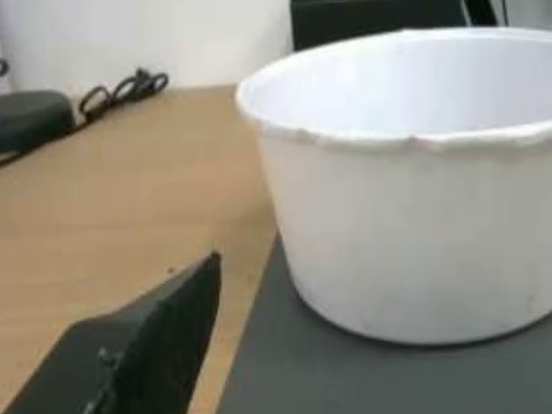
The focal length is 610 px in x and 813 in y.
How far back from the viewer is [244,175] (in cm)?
57.2

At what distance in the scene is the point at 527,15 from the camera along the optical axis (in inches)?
111.37

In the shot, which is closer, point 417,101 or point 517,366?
point 517,366

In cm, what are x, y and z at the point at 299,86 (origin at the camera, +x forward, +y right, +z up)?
(42.4, 1.8, 6.1)

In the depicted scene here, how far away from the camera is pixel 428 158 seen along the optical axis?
0.836 feet

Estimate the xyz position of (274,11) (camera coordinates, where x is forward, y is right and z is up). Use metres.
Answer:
(0.855, 0.003, 0.196)

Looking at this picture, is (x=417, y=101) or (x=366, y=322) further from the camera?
(x=417, y=101)

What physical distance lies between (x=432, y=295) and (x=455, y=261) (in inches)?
0.73

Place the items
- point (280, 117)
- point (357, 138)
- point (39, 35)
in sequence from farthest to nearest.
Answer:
point (39, 35)
point (280, 117)
point (357, 138)

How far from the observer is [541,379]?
26.5 centimetres

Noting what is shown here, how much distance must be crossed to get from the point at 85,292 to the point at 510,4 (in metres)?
2.823

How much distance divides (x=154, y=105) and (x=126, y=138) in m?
0.125

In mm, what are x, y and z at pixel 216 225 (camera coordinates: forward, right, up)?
(483, -42, -12)

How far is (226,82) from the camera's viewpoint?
2.914 ft

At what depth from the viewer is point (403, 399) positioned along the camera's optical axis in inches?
10.84

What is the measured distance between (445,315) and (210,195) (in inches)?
11.46

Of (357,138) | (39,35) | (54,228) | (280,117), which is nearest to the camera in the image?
(357,138)

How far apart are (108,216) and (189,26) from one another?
400 mm

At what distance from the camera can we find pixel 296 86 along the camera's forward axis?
422mm

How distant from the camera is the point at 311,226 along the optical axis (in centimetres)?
30.7

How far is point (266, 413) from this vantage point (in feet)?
0.939

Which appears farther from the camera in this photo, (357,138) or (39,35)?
(39,35)

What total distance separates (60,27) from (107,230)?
0.477 metres
